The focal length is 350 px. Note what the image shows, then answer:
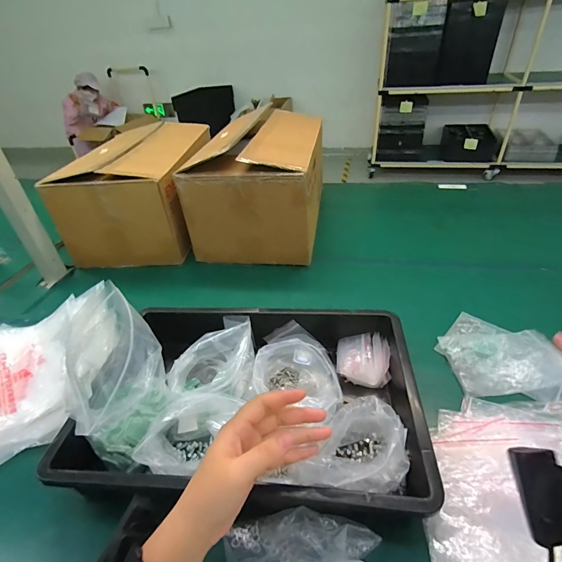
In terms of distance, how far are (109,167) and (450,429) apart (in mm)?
821

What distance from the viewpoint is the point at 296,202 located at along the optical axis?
0.732 metres

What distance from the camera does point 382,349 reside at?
1.770 feet

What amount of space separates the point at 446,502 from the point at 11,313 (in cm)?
89.2

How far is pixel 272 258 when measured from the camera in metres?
0.845

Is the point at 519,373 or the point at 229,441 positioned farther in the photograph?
the point at 519,373

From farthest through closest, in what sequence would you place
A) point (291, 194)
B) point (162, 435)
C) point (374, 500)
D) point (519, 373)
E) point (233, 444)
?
point (291, 194) → point (519, 373) → point (162, 435) → point (374, 500) → point (233, 444)

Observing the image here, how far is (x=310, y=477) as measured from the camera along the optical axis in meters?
0.384

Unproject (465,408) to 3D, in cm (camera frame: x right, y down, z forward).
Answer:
(25.9, 17.9, 48.5)

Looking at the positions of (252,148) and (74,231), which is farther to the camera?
(74,231)

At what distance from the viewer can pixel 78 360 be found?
39.9cm

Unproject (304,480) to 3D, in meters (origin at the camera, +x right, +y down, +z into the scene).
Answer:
(0.026, 0.221, 0.384)

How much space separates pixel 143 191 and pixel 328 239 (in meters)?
0.469

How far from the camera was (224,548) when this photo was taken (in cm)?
37.9

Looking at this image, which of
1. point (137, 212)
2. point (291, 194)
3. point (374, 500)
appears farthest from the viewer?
point (137, 212)

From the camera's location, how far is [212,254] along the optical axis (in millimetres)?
863

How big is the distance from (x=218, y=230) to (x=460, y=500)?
2.171 ft

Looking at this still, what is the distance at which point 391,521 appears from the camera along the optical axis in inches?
15.21

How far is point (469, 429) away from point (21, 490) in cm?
58.2

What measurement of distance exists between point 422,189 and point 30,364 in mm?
1161

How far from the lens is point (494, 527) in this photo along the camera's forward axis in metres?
0.367

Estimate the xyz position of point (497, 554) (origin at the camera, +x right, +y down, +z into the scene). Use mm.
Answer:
(220, 277, 352)
